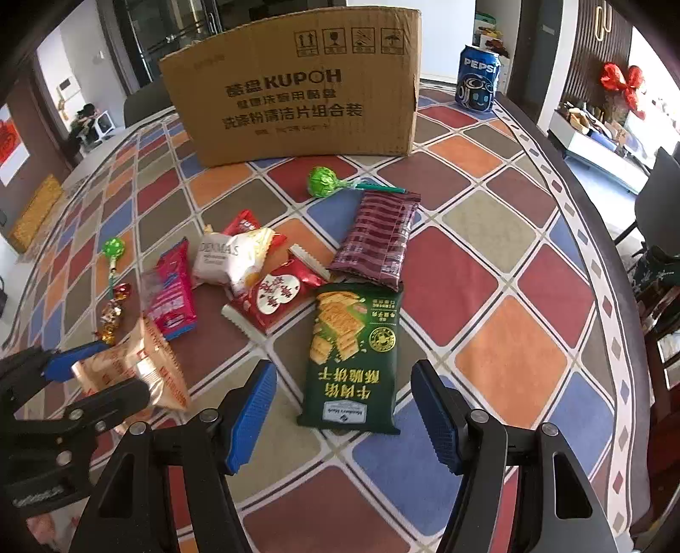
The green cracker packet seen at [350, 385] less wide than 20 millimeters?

No.

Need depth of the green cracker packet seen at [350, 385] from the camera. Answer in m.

Somewhere near 0.124 meters.

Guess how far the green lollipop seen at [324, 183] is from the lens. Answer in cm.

18.7 centimeters or so.

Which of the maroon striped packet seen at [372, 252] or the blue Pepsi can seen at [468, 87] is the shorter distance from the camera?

The maroon striped packet, I think.

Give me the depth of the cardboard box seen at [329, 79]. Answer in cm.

About 15.8 centimeters from the camera.

